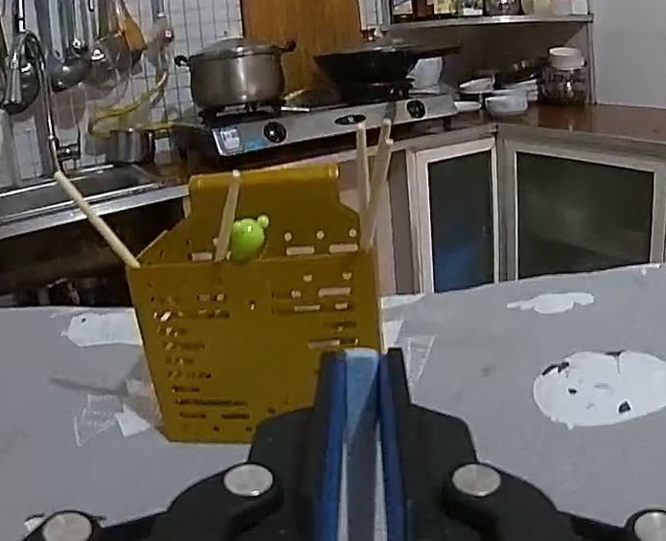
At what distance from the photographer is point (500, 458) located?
13.16 inches

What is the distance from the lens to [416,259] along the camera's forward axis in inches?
61.78

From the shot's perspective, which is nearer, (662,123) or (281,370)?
(281,370)

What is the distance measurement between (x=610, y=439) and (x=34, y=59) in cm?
150.8

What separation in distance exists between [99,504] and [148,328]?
0.382ft

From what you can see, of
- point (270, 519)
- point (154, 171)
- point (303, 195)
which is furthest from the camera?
point (154, 171)

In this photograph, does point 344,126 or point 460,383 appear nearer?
point 460,383

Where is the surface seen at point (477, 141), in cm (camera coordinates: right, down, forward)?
(40.0, -35.5, 157.3)

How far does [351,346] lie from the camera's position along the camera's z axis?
349 millimetres

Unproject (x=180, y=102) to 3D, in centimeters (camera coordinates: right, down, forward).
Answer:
(-46.0, -49.4, 167.8)

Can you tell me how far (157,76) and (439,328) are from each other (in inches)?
55.58

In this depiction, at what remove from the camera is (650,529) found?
0.192ft

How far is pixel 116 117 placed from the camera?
1542mm

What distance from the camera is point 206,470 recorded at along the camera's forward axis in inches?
14.03

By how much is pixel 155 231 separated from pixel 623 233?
3.671ft

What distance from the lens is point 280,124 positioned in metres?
1.332

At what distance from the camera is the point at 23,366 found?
1.591 ft

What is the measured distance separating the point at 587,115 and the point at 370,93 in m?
0.667

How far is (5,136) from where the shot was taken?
1.402 metres

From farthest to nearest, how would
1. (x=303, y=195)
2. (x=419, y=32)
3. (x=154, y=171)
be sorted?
(x=419, y=32) > (x=154, y=171) > (x=303, y=195)

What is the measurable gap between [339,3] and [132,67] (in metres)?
0.737

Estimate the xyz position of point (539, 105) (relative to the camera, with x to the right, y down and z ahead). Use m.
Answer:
(0.705, -0.554, 1.871)

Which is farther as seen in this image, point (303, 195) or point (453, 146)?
point (453, 146)
